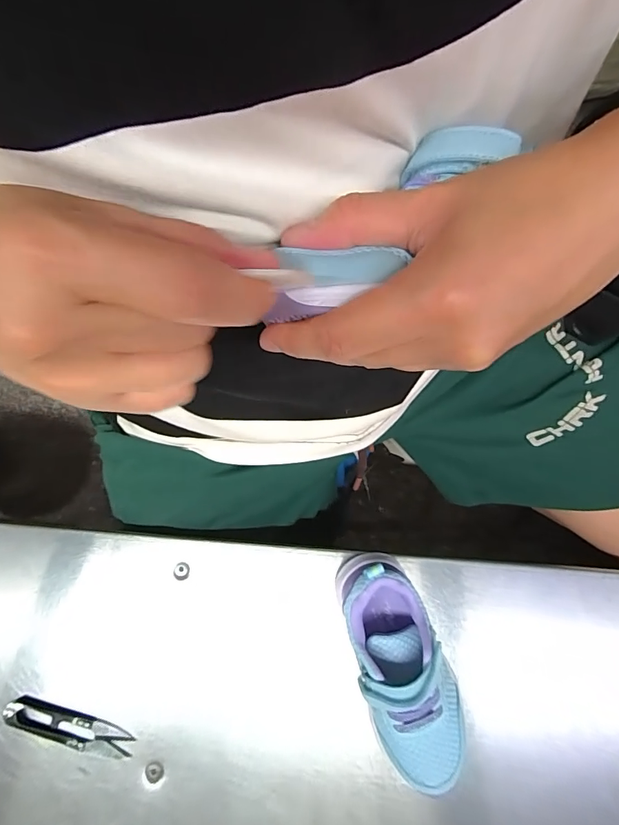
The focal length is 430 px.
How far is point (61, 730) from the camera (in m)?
0.336
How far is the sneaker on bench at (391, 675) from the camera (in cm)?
31.8
